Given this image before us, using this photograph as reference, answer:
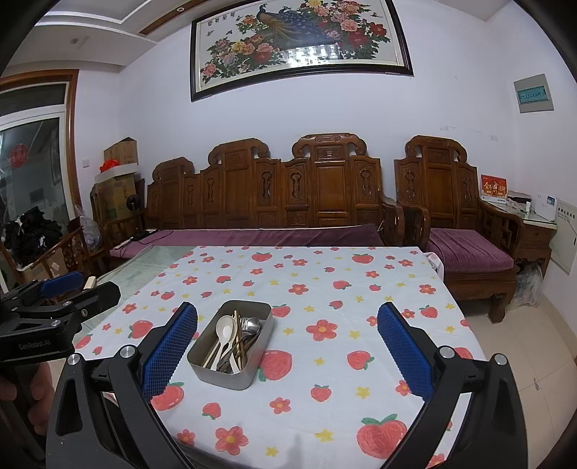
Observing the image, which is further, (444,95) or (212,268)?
(444,95)

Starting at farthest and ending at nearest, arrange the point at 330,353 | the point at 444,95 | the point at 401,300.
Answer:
the point at 444,95
the point at 401,300
the point at 330,353

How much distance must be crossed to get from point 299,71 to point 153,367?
5.890 feet

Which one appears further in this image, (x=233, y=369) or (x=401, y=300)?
(x=401, y=300)

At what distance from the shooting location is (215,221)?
1.72 meters

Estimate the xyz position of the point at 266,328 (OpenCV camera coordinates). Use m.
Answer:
(-0.043, 0.174, 0.435)

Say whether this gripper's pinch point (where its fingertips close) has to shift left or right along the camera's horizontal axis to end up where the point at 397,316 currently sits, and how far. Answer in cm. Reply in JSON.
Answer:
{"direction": "right", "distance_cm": 5.0}

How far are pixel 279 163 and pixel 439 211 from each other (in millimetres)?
1209

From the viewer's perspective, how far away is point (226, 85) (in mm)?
1426

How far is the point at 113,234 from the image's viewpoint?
1571 mm

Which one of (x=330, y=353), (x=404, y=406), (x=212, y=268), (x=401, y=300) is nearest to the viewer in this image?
(x=404, y=406)

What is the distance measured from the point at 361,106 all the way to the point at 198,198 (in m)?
1.47

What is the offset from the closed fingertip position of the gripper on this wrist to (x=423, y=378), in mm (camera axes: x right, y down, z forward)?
(47, 12, -72)

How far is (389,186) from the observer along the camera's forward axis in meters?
1.43

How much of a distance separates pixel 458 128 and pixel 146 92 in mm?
2887

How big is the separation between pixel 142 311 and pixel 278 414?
0.52 metres

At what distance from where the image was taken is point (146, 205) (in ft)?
6.31

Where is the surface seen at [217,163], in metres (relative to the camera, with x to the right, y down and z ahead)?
(-0.566, -0.653, 1.665)

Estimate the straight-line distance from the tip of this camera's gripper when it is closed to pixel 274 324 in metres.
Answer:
0.41

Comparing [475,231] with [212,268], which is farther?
[475,231]

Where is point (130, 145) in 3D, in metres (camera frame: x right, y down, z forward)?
(-1.655, -1.032, 1.752)

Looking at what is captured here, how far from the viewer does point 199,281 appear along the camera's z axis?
0.72 m

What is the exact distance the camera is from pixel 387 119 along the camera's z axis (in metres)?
1.27

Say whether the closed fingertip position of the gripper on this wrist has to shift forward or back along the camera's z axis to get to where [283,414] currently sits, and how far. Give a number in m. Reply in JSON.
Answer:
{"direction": "forward", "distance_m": 0.153}

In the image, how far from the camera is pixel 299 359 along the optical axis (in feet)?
1.30

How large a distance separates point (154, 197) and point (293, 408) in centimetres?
216.8

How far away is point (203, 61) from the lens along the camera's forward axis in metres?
1.36
